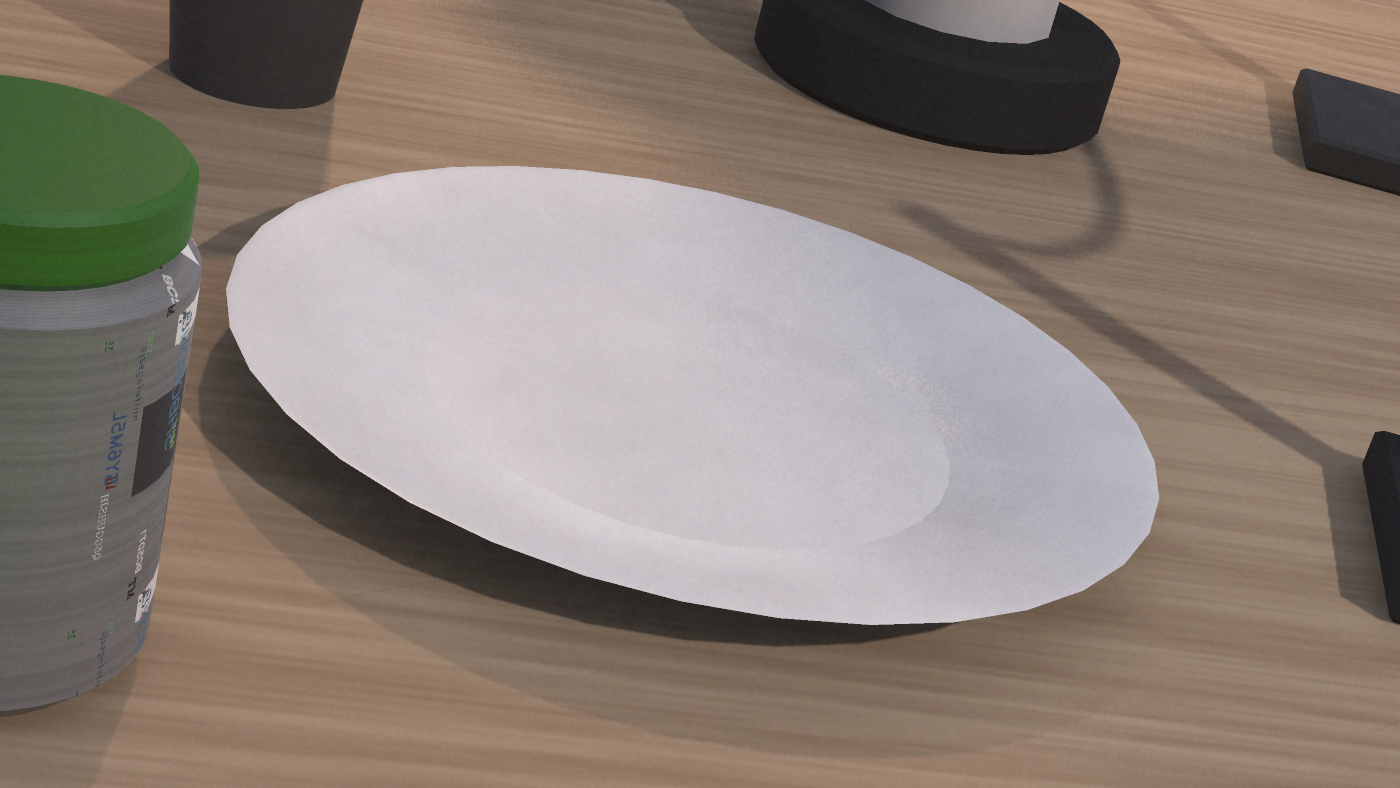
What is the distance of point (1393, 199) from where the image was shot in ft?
3.081

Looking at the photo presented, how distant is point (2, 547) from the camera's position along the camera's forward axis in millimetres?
412

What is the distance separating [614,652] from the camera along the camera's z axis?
506 millimetres

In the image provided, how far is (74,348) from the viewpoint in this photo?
39.9 centimetres

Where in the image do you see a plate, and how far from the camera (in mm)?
(692, 395), 619 mm

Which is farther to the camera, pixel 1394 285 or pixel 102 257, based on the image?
pixel 1394 285

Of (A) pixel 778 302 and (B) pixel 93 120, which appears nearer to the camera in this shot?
(B) pixel 93 120

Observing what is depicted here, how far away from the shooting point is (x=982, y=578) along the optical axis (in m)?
0.544

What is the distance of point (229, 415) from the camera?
22.06 inches

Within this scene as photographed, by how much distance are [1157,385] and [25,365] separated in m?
0.404

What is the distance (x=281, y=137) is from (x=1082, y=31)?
35.3 cm

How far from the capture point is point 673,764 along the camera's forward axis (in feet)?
1.553

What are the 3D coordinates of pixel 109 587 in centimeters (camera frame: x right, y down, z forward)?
(-11.0, 3.6, 43.2)

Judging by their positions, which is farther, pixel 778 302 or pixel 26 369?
pixel 778 302

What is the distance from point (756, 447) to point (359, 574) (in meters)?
0.130

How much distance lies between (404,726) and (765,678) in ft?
0.286

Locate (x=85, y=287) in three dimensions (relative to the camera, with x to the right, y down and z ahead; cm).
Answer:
(-10.6, -1.8, 40.0)

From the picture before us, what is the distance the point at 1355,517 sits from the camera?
0.657m
